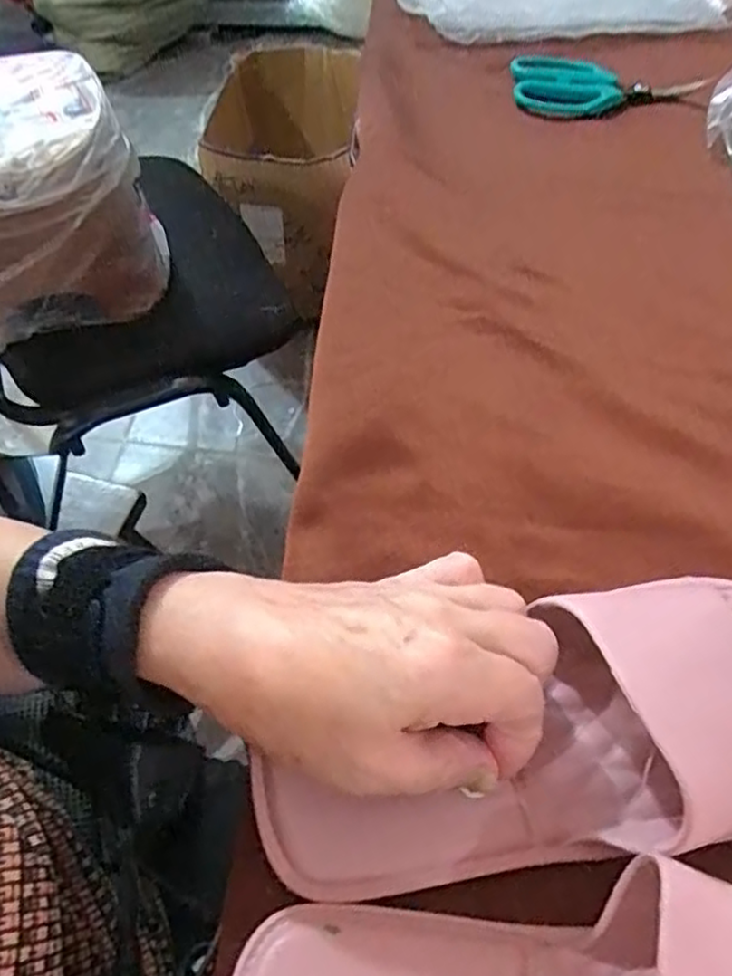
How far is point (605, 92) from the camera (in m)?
0.54
